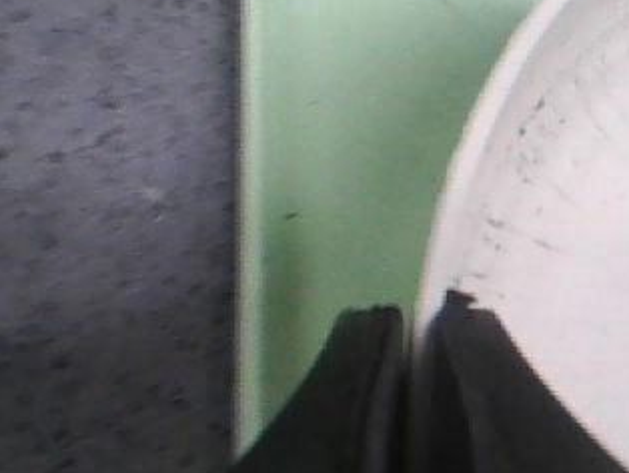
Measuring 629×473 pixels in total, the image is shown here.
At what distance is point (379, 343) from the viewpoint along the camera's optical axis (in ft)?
0.336

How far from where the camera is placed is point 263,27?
22.4 cm

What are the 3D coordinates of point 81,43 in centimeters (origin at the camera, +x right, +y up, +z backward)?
(-4.8, 4.0, -20.9)

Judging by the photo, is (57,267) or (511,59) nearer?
(511,59)

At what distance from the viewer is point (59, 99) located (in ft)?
0.668

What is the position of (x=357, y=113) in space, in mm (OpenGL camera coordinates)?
(10, 29, -234)

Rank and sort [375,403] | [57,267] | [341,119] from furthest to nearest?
[341,119]
[57,267]
[375,403]

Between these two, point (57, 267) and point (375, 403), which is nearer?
point (375, 403)

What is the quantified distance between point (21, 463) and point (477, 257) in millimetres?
90

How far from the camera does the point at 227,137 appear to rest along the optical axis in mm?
218

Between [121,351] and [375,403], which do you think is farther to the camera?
[121,351]

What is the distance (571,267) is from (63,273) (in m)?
0.096

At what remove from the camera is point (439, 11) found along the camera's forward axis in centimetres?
25.6

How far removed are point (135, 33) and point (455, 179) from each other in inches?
4.59

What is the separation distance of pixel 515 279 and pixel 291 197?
8.0 cm

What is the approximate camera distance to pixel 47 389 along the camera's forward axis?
0.186m

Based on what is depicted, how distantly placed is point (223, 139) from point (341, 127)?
29 mm

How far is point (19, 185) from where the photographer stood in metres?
0.195

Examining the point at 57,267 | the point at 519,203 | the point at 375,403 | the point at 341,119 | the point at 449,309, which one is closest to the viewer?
the point at 375,403

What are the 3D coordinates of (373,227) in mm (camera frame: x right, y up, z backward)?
(13, 2, -226)

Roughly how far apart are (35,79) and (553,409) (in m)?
0.146

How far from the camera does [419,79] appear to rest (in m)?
0.246

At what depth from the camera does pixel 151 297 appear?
0.200 metres
